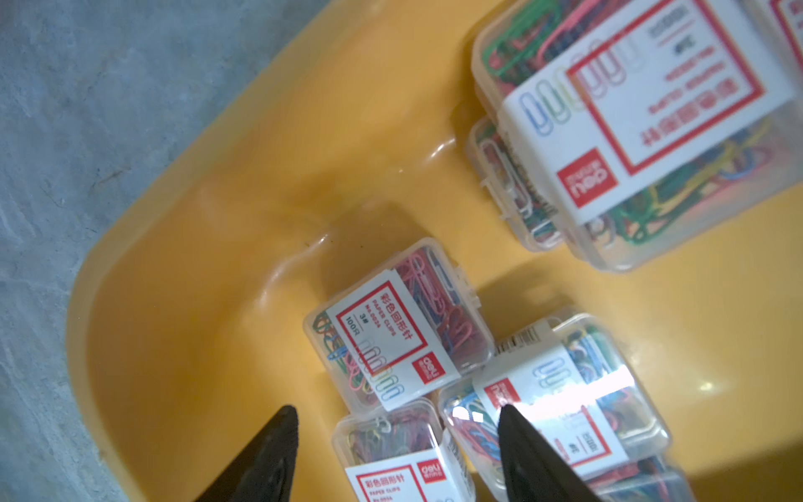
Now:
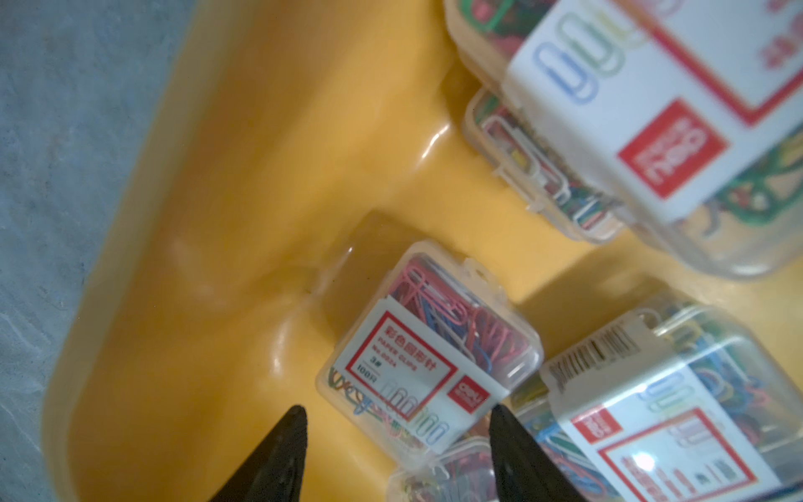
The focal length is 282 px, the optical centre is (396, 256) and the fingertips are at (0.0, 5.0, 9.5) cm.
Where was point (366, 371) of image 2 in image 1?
[353, 324]
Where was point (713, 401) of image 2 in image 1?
[584, 383]
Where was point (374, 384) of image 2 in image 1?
[356, 336]
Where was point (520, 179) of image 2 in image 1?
[499, 191]
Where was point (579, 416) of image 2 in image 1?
[490, 386]
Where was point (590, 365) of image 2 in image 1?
[505, 350]
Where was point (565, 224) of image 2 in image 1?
[524, 234]
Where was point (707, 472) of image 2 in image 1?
[577, 442]
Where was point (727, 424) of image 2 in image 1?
[594, 406]
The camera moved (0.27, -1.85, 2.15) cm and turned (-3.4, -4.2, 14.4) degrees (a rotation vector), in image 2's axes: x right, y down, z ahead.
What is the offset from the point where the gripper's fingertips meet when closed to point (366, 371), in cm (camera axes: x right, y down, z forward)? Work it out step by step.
Match in image 1: (353, 324)
Lens distortion: small
Without the rotation = (353, 324) rotated by (3.4, 4.2, -14.4) degrees = (390, 312)
Parallax in y = 312 - 371 = -59 px
Pixels from centre = 312 - 256 = 56 px
Depth = (focal length * move down - pixels from centre * move ahead) / parallax = (282 * (-1.85) - 56 * 2.15) / (-59) = (-521.7 - 120.4) / (-59) = -642.1 / (-59) = 10.9 cm
Right of the camera ≈ -1.2 cm
Down from the camera ≈ 4.2 cm
From the fingertips = (right, down, depth) - fingertips = (-1.2, 4.2, 10.9) - (0.0, 5.0, 9.5) = (-1.2, -0.8, 1.4) cm
Is that point where the fingertips would close? no
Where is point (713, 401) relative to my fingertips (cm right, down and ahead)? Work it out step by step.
Match in image 1: (584, 383)
Lens distortion: small
Without the rotation = (584, 383) rotated by (3.4, 4.2, -14.4) degrees = (636, 316)
Parallax in y = 316 - 401 = -85 px
Pixels from centre = 316 - 256 = 60 px
Depth = (focal length * move down - pixels from centre * move ahead) / parallax = (282 * (-1.85) - 60 * 2.15) / (-85) = (-521.7 - 129) / (-85) = -650.7 / (-85) = 7.7 cm
Right of the camera ≈ 8.7 cm
Down from the camera ≈ 3.7 cm
From the fingertips = (right, down, depth) - fingertips = (8.7, 3.7, 7.7) - (0.0, 5.0, 9.5) = (8.7, -1.3, -1.8) cm
Is that point where the fingertips would close? no
